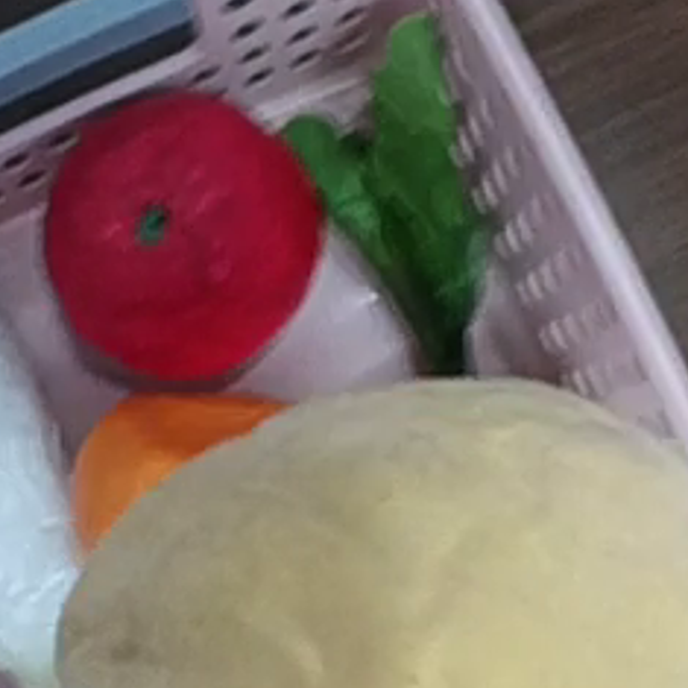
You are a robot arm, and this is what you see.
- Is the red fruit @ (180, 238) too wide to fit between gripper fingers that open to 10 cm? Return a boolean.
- False
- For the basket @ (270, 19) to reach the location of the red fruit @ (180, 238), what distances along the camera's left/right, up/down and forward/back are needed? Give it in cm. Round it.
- Left by 2 cm, down by 6 cm, back by 2 cm
